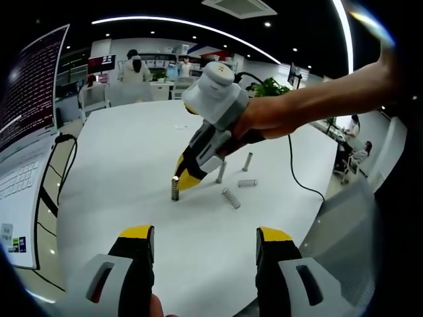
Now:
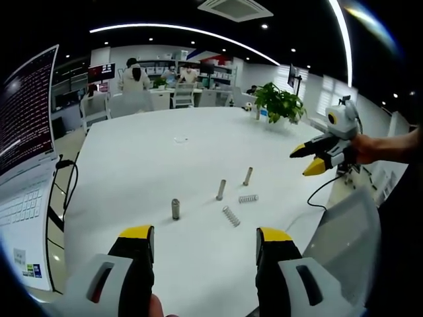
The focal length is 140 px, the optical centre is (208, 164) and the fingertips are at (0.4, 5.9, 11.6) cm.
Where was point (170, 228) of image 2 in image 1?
[169, 209]
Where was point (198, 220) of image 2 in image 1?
[198, 202]
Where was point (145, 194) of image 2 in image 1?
[143, 176]
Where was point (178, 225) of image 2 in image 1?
[177, 206]
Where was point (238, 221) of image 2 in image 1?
[238, 203]
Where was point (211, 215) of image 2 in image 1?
[210, 198]
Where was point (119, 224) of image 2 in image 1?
[116, 206]
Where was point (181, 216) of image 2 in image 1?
[180, 197]
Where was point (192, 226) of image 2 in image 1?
[192, 207]
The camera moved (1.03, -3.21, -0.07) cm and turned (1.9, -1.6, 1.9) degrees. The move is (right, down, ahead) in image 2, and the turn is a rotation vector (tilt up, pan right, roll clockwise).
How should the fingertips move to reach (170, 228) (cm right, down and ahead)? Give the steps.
In image 1: (169, 209)
Lens distortion: too large to triangulate
Estimated depth: about 25.6 cm
Right of the camera: about -7.6 cm
Down from the camera: about 13.0 cm
From the fingertips = (right, down, depth) - fingertips = (-7.6, 13.0, 25.6) - (0.4, 5.9, 11.6) = (-8.0, 7.1, 14.0) cm
Between the fingers? no
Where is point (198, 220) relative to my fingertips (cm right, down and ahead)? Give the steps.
In image 1: (198, 202)
Lens distortion: too large to triangulate
Estimated depth: about 28.1 cm
Right of the camera: about -2.0 cm
Down from the camera: about 12.0 cm
From the fingertips = (right, down, depth) - fingertips = (-2.0, 12.0, 28.1) - (0.4, 5.9, 11.6) = (-2.4, 6.1, 16.5) cm
Between the fingers? no
